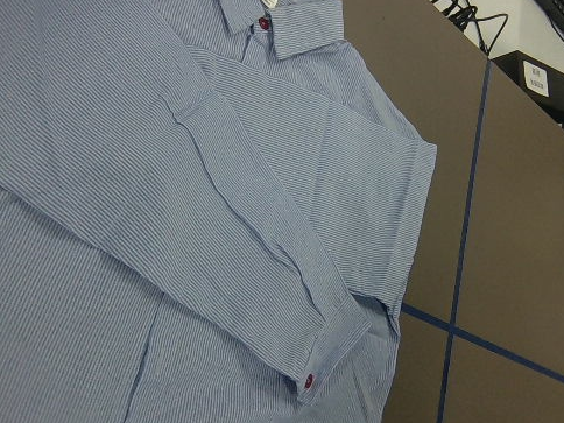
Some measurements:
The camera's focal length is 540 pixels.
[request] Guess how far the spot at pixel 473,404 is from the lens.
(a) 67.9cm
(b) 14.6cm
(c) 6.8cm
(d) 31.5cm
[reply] (a) 67.9cm
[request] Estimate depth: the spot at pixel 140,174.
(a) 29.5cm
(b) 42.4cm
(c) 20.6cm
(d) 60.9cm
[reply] (b) 42.4cm
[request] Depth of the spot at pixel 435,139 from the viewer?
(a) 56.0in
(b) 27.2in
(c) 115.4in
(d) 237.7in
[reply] (b) 27.2in
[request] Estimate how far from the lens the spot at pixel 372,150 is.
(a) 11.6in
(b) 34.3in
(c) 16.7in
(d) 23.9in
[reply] (d) 23.9in
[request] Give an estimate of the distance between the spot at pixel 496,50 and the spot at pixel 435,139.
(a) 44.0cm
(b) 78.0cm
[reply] (a) 44.0cm
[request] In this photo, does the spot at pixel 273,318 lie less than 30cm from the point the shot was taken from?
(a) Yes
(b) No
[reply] (b) No
